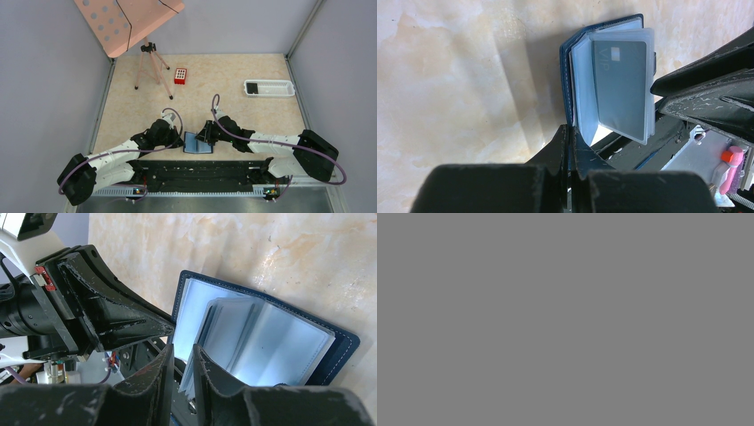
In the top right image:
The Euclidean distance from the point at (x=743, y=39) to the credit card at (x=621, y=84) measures 0.08 m.
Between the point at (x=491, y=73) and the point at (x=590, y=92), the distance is 0.09 m.
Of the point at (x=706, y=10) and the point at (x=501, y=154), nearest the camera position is the point at (x=501, y=154).
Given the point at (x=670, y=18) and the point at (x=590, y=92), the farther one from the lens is the point at (x=670, y=18).
